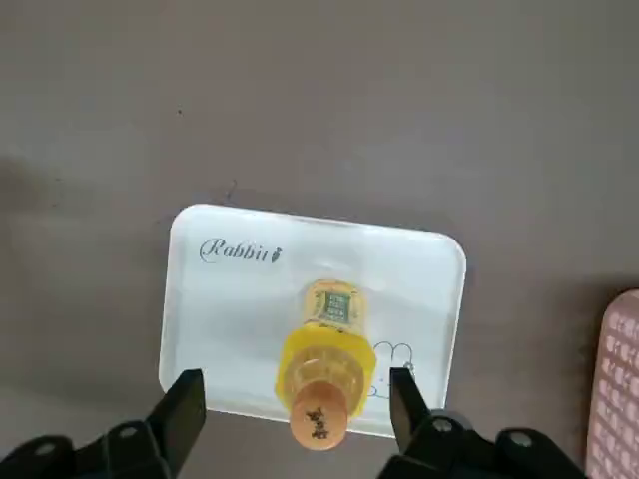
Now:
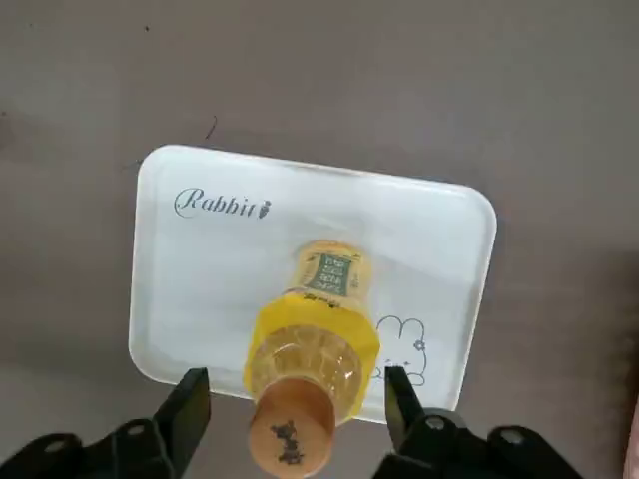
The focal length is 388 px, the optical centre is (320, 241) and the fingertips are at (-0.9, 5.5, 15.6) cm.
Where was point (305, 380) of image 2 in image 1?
[326, 382]
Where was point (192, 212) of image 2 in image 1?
[215, 258]
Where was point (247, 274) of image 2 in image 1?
[261, 309]
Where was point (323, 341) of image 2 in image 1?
[335, 358]
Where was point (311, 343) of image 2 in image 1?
[326, 359]
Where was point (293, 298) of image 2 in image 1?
[311, 327]
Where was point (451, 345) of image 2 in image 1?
[435, 364]
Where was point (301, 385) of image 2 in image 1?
[324, 385]
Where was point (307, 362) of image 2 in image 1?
[324, 373]
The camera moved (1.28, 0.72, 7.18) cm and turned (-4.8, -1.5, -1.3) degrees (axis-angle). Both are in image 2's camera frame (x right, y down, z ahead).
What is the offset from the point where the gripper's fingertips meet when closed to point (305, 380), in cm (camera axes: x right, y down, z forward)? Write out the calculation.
Same point in image 1: (326, 382)
Lens distortion: small
With the camera's turn undone = (326, 382) rotated by (4.8, 1.5, 1.3) degrees = (333, 346)
Parallax in y = 346 − 380 = -34 px
Pixels from centre = 346 − 241 = 105 px
Depth = (focal length × move down − pixels from centre × move ahead) / parallax = (388 × 0.72 − 105 × 7.18) / (-34) = (279.36 − 753.9) / (-34) = -474.54 / (-34) = 14.0 cm
Right of the camera = (x − centre x) × depth / focal length = (305 − 320) × 14.0 / 388 = -0.5 cm
Down from the camera = (y − centre y) × depth / focal length = (380 − 241) × 14.0 / 388 = 5.0 cm
Offset = (right, down, depth) − fingertips = (-0.5, 5.0, 14.0) − (-0.9, 5.5, 15.6) = (0.4, -0.5, -1.6) cm
Between the fingers? yes
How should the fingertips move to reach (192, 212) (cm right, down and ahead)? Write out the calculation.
Same point in image 1: (215, 258)
Lens distortion: small
With the camera's turn undone = (215, 258) rotated by (4.8, 1.5, 1.3) degrees = (226, 223)
Parallax in x = 226 − 192 = 34 px
Pixels from centre = 226 − 320 = -94 px
Depth = (focal length × move right − pixels from centre × move ahead) / parallax = (388 × 1.28 − (-94) × 7.18) / 34 = (496.64 − (-674.92)) / 34 = 1171.56 / 34 = 34.5 cm
Right of the camera = (x − centre x) × depth / focal length = (192 − 320) × 34.5 / 388 = -11.4 cm
Down from the camera = (y − centre y) × depth / focal length = (212 − 241) × 34.5 / 388 = -2.6 cm
Offset = (right, down, depth) − fingertips = (-11.4, -2.6, 34.5) − (-0.9, 5.5, 15.6) = (-10.5, -8.1, 18.9) cm
Between the fingers? no
